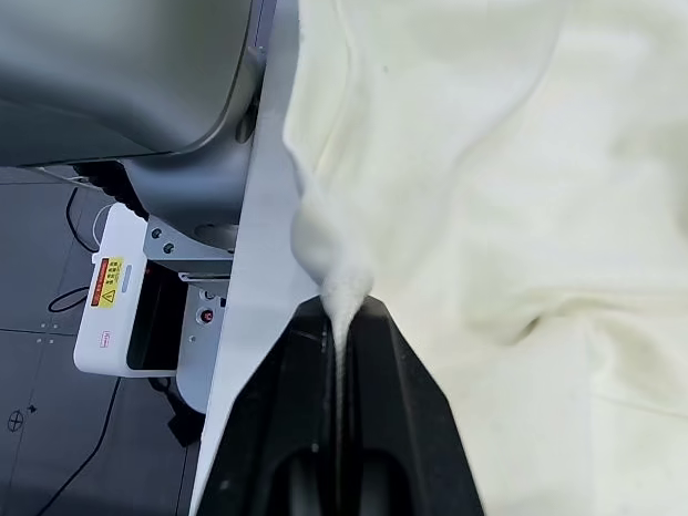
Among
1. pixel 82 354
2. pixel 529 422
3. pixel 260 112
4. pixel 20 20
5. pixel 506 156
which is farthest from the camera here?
pixel 82 354

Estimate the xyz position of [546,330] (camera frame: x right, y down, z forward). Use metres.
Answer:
(0.065, 0.023, 0.107)

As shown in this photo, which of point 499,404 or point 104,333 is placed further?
point 104,333

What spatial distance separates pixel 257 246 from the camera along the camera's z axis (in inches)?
6.02

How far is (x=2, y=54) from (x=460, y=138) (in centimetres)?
12.8

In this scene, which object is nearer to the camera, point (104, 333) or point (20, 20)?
point (20, 20)

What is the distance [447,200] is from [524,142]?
0.133ft

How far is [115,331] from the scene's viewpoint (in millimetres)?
585

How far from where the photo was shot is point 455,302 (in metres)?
0.108

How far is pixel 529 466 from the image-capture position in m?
0.092

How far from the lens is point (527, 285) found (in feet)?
0.356

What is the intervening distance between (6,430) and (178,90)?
112.0cm

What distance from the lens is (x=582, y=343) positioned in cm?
10.6

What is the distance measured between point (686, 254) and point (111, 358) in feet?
2.334

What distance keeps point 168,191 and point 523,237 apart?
0.171 metres

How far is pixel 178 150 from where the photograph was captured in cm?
12.8

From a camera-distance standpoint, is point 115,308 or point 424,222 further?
point 115,308

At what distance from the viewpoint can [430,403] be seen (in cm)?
5.9

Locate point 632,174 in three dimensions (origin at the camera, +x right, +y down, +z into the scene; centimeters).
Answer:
(10.7, -3.1, 12.6)

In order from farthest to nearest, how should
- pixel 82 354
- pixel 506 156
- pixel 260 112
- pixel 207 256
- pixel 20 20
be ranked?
1. pixel 82 354
2. pixel 207 256
3. pixel 260 112
4. pixel 506 156
5. pixel 20 20

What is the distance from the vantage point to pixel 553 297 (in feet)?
0.356

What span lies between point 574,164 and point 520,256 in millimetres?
46

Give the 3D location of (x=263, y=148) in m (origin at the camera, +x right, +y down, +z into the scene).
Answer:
(-0.040, -0.053, 0.169)
